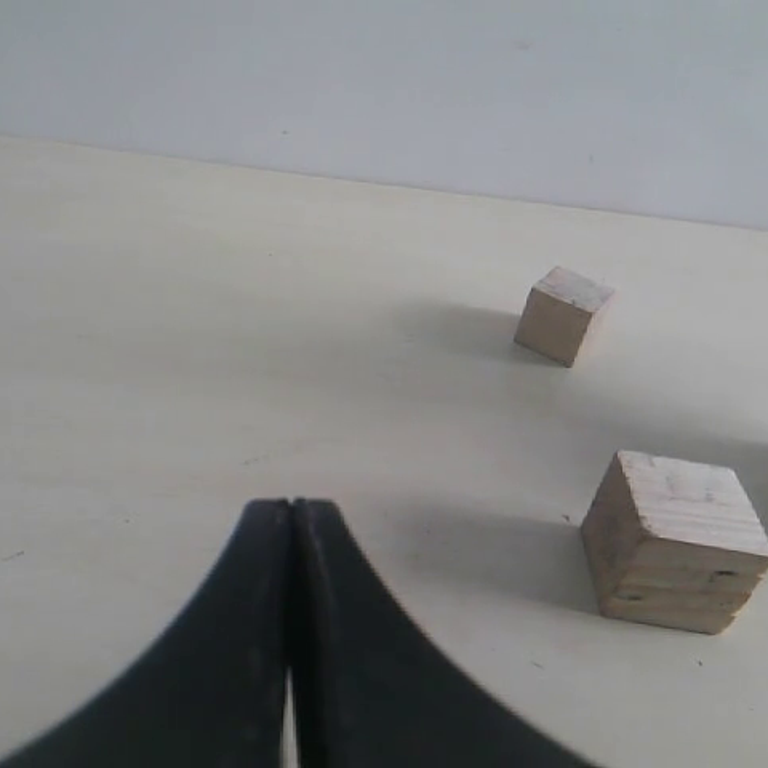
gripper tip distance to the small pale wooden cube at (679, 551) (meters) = 0.240
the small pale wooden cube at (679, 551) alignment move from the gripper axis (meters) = right 0.147, then down 0.107
